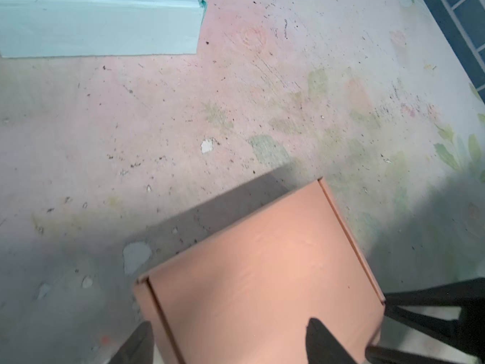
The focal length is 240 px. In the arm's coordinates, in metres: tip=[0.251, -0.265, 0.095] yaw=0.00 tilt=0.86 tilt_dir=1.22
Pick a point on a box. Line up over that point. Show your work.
Box: at (49, 4)
Spot straight below the gripper: (192, 314)
Gap right in the picture ≈ -0.102 m
Gap up in the picture ≈ 0.175 m
Picture right, in the arm's axes = (cos(yaw), sin(yaw)) = (cos(0.00), sin(0.00)) = (1.000, 0.000)
Picture up, in the arm's axes = (-sin(yaw), cos(yaw)) = (0.000, 1.000)
Move = gap right * picture right + gap up * picture up = -0.102 * (1.000, 0.000) + 0.175 * (0.000, 1.000) = (-0.102, 0.175) m
Goal = tip + move = (0.251, -0.265) + (-0.102, 0.175) = (0.149, -0.090) m
Length of the move = sqrt((-0.102)^2 + 0.175^2) = 0.203 m
Lined up already (within 0.02 m)? 0.203 >= 0.02, so no
